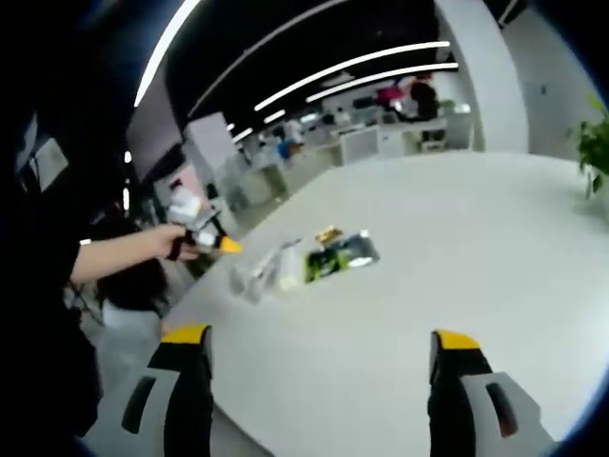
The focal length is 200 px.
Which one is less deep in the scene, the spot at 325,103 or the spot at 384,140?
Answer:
The spot at 384,140, I think.
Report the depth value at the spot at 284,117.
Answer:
I'd say 463 cm.
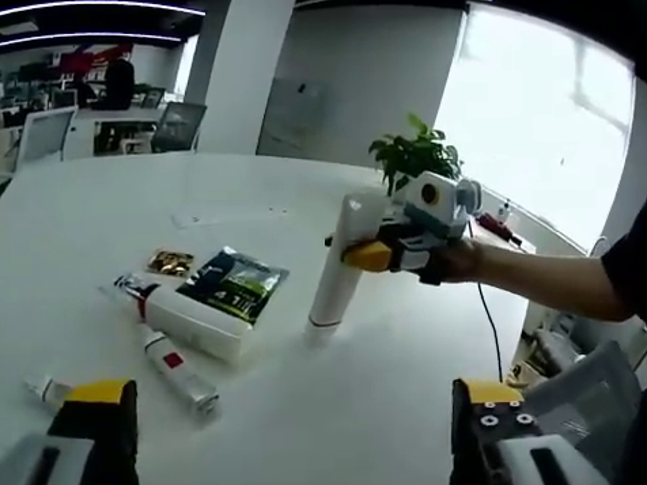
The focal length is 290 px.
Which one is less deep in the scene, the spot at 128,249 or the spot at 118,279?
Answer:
The spot at 118,279, I think.
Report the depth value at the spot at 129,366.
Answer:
I'd say 22 cm.
